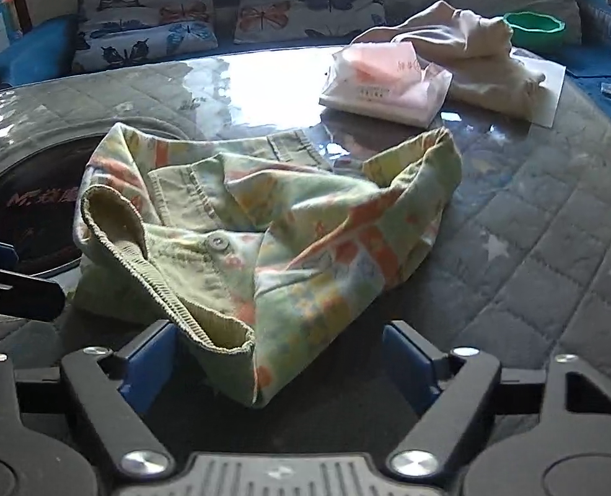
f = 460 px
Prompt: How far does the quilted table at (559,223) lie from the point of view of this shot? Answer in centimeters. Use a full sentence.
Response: Measured from the camera, the quilted table at (559,223) is 32.2 centimetres away.

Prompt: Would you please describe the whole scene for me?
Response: A crumpled, multicoloured garment with a button lies on a shiny table surface with a quilted pattern, with dark gripper parts in the foreground. Behind it are a pink-and-white plastic packet, some beige fabric and a green scalloped container. Patterned cushions on blue seating can be seen in the background.

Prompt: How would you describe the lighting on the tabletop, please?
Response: Bright glare towards the back, dimmer in front.

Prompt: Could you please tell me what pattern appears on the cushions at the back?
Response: The cushions are pale and decorated with butterfly shapes.

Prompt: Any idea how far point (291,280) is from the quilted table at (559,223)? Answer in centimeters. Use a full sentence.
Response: Measured in 3D, the distance from point (291,280) to the quilted table at (559,223) is 22.4 centimetres.

